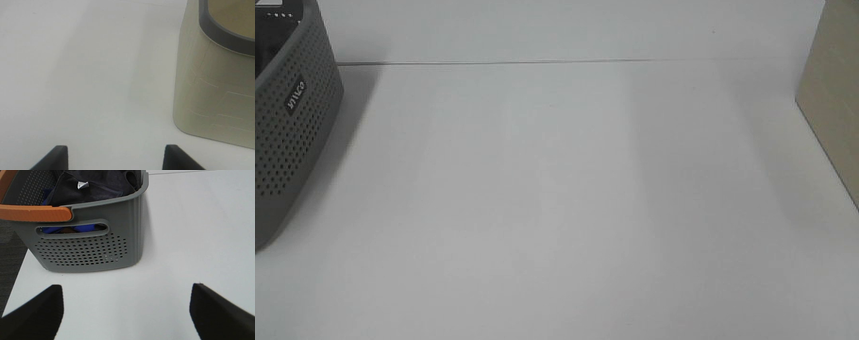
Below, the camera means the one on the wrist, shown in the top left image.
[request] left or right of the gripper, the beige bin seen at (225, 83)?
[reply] My answer: right.
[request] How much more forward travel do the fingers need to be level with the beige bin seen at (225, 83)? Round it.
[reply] I'd say 19 cm.
